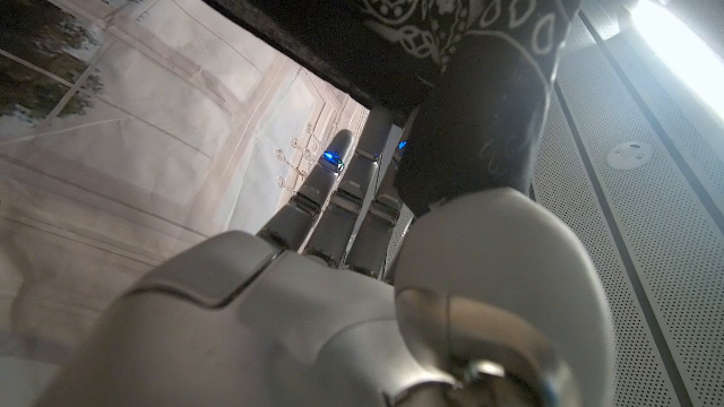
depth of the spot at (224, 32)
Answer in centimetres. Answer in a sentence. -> Measured from the camera, the spot at (224, 32) is 43.9 cm away.
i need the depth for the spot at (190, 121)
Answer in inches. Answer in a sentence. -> The range from the camera to the spot at (190, 121) is 14.5 in.
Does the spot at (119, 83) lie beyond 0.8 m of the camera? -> no
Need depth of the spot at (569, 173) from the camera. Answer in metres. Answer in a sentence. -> The depth of the spot at (569, 173) is 1.005 m.
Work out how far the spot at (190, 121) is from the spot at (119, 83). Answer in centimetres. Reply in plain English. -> Straight-line distance, the spot at (190, 121) to the spot at (119, 83): 8.3 cm.
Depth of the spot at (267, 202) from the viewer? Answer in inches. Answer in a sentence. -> Measured from the camera, the spot at (267, 202) is 17.6 in away.
